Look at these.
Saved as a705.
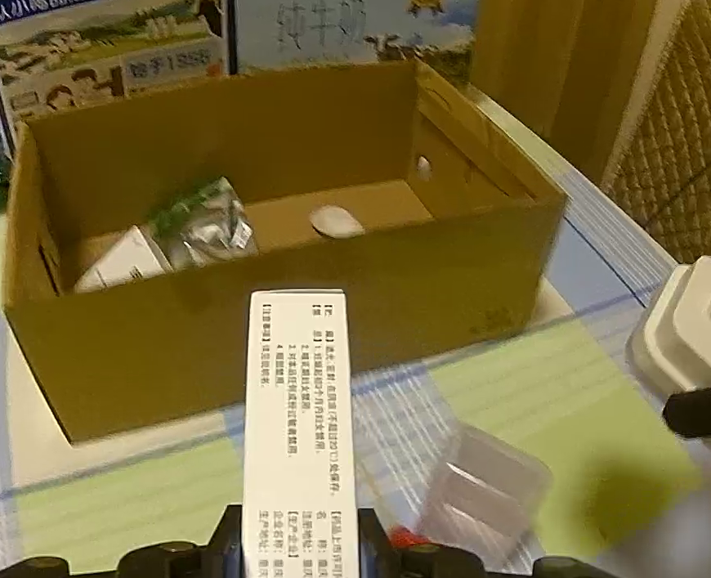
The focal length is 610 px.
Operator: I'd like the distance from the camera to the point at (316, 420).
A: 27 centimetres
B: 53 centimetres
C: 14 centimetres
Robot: C
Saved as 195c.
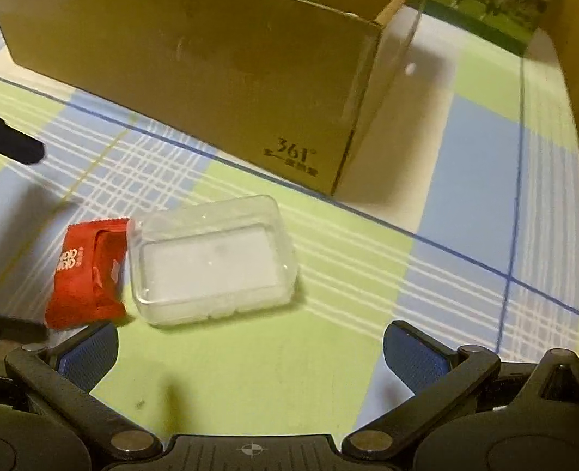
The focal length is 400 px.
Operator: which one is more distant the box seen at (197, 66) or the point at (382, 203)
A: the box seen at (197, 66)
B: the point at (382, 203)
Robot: B
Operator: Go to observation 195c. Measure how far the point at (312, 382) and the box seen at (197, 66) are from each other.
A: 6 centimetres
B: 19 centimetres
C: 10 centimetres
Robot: B
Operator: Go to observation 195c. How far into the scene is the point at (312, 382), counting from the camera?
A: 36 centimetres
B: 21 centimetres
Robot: B
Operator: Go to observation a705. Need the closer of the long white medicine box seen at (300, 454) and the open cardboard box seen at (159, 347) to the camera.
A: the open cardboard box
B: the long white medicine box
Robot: B
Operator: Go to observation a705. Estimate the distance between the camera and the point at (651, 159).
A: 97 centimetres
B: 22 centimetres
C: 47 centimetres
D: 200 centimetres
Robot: A
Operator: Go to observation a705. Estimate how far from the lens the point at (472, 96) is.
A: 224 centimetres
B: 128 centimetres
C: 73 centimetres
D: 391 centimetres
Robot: C
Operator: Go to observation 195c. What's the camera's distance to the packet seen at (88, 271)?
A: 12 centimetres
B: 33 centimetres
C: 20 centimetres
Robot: C
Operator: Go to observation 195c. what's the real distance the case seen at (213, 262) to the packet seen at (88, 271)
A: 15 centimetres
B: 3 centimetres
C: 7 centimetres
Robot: C
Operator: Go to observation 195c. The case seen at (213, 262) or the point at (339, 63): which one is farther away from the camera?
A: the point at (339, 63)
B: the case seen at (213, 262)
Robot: B
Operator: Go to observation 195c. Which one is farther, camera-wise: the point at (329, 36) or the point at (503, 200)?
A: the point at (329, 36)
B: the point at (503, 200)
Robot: B
